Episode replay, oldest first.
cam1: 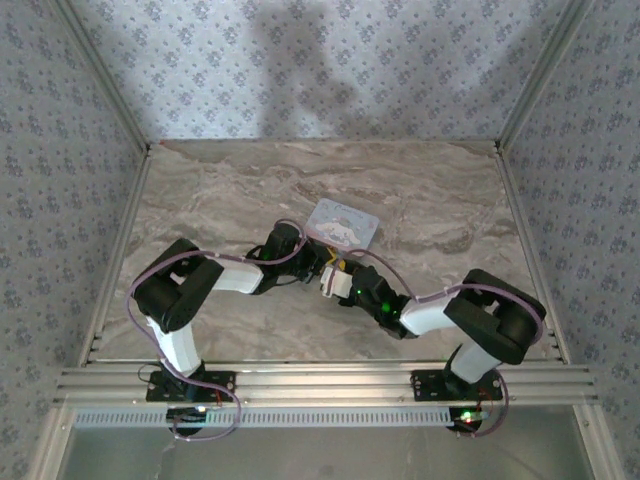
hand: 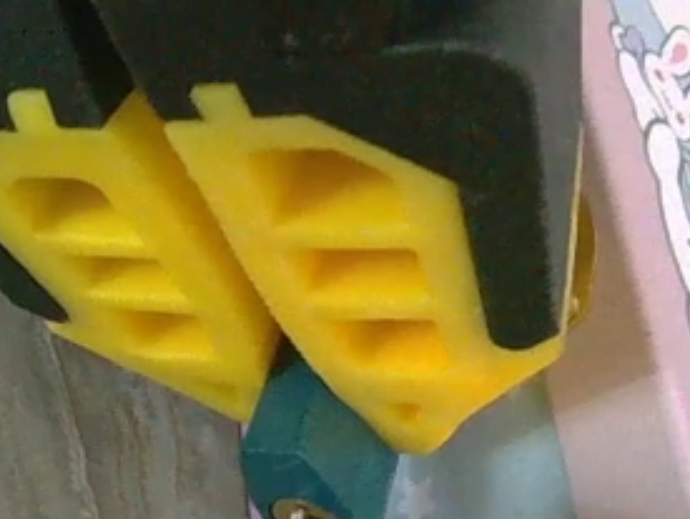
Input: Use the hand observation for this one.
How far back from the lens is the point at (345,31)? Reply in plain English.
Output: The range from the camera to the point at (345,31) is 6.6 cm.
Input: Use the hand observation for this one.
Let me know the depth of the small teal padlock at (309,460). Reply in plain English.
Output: The scene depth at the small teal padlock at (309,460) is 9.9 cm.
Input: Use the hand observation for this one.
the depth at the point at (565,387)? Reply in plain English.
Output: The camera is separated from the point at (565,387) by 12.0 cm.
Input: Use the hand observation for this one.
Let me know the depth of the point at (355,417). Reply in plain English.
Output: Looking through the camera, the point at (355,417) is about 10.4 cm away.
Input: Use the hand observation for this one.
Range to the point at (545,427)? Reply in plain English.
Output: The range from the camera to the point at (545,427) is 12.1 cm.
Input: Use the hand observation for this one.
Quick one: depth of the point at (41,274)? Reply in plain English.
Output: In camera coordinates, the point at (41,274) has a depth of 9.7 cm.
